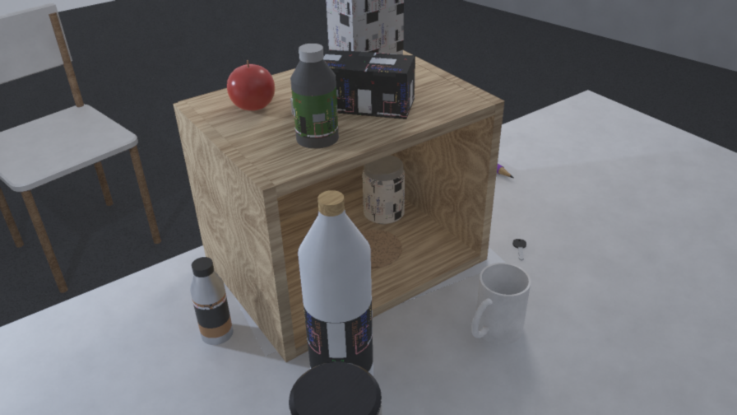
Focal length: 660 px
So how far away from us is the box at (373, 82) in this picture? ~90.4 centimeters
What's nearer the camera in this picture, point (590, 393) or the key at (520, 246)? point (590, 393)
From where this photo was taken, how far away is point (346, 266)? ~76.4 centimeters
Looking at this photo, what's the depth of the bottle at (210, 303)? ~94.2 centimeters
How far is point (392, 268) from where the picture was taken? ~109.9 centimeters
Depth order question: does point (474, 222) come after point (29, 299) going away from the camera? Yes or no? no
Point (194, 286) is how far from the camera? ~93.5 centimeters
